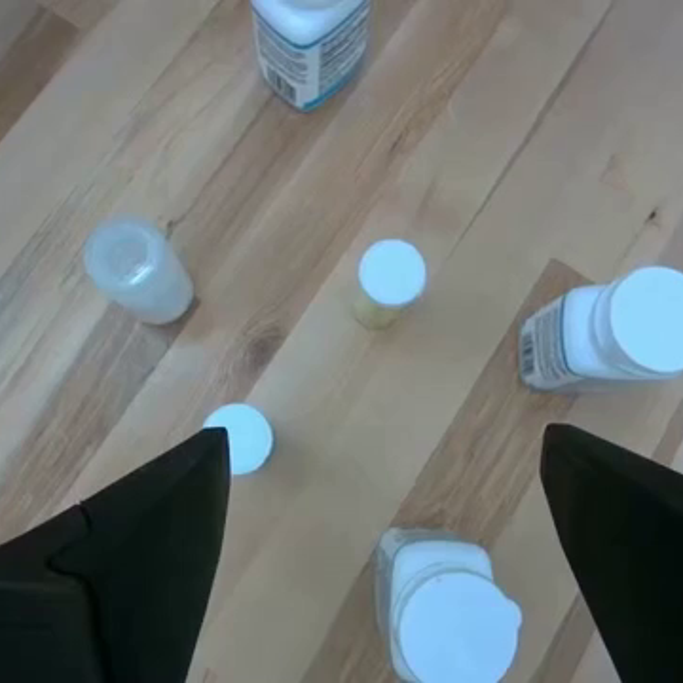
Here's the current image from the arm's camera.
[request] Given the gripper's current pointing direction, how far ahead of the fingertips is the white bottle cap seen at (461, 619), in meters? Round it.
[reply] 0.06 m.
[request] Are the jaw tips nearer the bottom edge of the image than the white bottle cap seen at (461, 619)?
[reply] No.
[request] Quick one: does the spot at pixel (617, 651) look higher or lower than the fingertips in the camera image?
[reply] Lower.
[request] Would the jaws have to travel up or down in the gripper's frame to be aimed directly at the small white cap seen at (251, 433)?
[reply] Down.
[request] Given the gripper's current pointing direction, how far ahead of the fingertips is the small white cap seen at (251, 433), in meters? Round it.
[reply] 0.11 m.
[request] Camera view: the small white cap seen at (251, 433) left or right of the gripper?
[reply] Left.
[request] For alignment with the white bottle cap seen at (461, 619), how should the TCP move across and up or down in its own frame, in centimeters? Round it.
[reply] Right 3 cm and down 9 cm.
